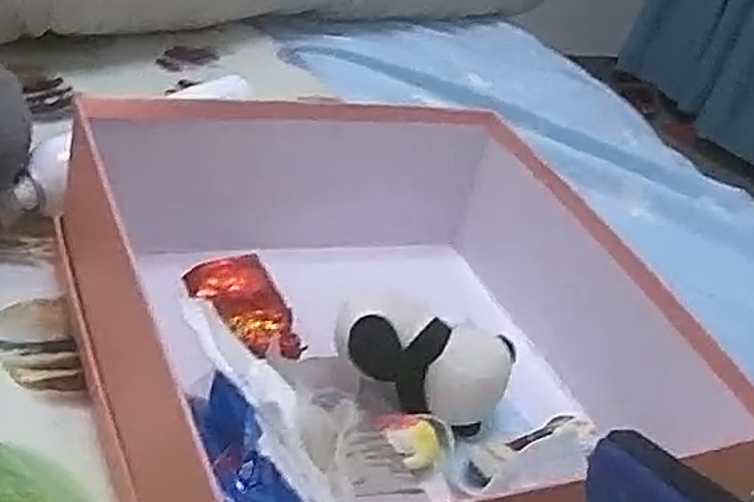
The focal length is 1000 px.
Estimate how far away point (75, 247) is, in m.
0.601
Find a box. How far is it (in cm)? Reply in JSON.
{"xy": [421, 204], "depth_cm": 74.8}
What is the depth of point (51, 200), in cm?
67.8
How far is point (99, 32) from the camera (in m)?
0.900
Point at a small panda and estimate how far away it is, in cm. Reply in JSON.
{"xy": [450, 372], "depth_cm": 56.6}
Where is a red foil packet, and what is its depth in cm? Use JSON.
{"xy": [236, 288], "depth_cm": 65.3}
